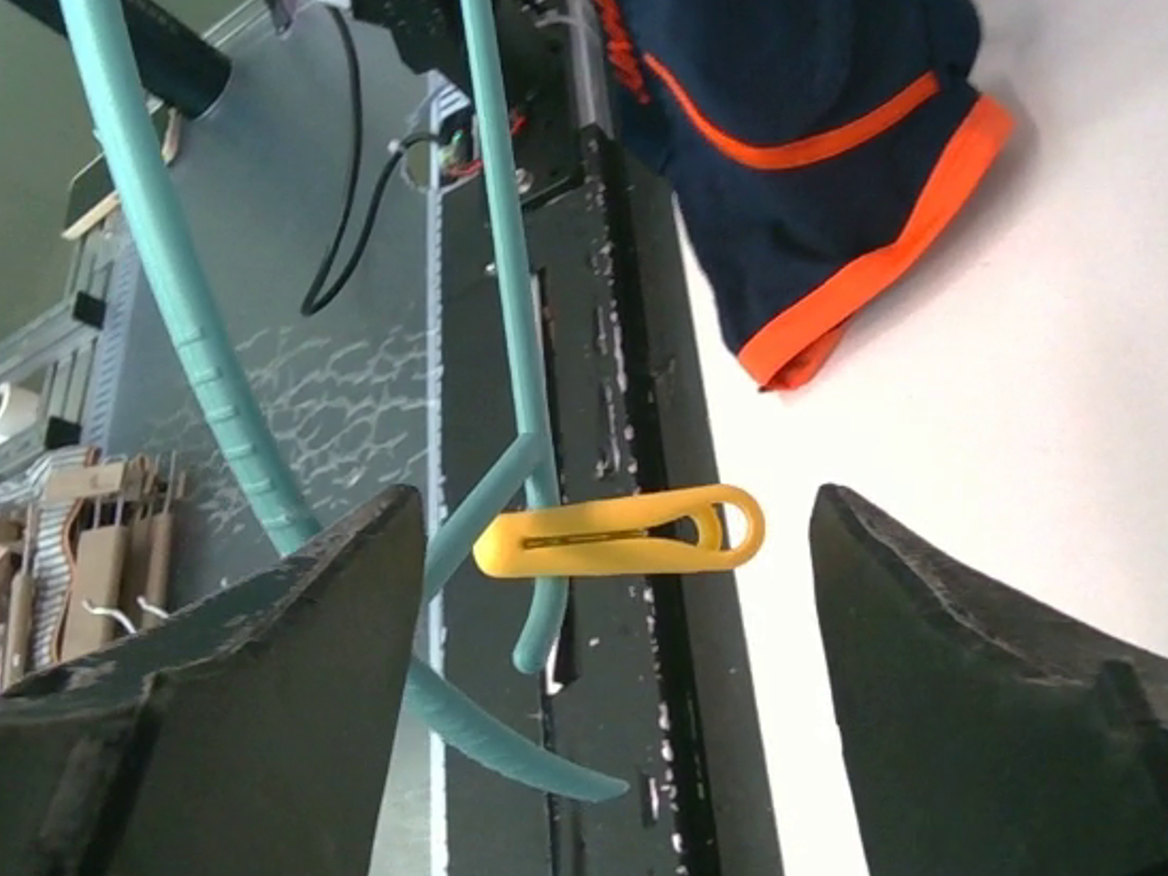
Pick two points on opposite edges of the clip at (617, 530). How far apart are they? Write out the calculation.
True size ≈ 1.3 cm
Edge pixels: (614, 499), (623, 573)
Apparent size = √((623 - 614)² + (573 - 499)²) = 75 px
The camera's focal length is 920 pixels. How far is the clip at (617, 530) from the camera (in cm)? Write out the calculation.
Distance = focal length × true size / apparent size = 920 × 1.3 / 75 = 15.9 cm
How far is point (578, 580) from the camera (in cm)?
43.0
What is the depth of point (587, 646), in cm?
41.5
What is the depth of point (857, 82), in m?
0.350
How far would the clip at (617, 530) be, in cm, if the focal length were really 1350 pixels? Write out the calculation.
Distance = focal length × true size / apparent size = 1350 × 1.3 / 75 = 23.4 cm
